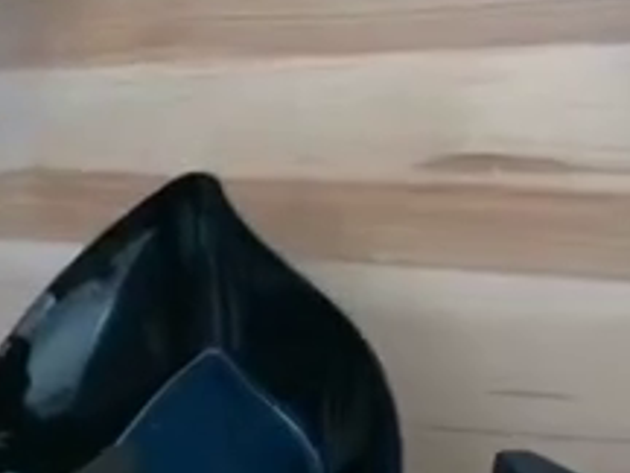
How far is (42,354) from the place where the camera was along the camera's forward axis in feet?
0.565

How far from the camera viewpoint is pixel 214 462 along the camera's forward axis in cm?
17.3

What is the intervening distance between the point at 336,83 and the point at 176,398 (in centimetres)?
7.1

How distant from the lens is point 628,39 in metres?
0.175

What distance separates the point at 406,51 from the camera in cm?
19.1

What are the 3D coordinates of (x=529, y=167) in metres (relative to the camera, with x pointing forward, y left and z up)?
(0.173, -0.037, 0.012)

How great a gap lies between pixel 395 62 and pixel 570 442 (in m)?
0.081

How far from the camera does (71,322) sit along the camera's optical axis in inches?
6.77

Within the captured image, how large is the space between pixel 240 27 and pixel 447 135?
5.6 centimetres

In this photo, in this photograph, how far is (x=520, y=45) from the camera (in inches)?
7.18

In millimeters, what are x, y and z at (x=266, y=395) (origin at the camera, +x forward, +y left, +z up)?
(172, 9, -29)

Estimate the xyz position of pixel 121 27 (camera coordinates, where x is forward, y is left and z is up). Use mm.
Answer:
(223, 46, 48)

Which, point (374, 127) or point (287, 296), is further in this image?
point (374, 127)

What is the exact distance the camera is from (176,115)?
20.8 centimetres

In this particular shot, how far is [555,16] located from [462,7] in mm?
18

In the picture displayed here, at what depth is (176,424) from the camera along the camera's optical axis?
176 millimetres

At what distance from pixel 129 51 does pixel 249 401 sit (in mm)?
92

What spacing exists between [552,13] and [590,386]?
7.0 centimetres

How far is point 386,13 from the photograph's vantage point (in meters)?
0.196
